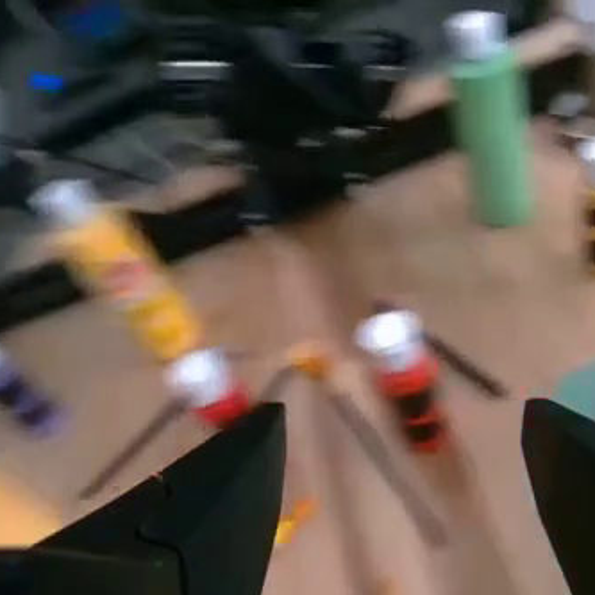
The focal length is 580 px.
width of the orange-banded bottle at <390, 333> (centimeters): 3.3
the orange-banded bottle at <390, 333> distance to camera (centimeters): 31.0
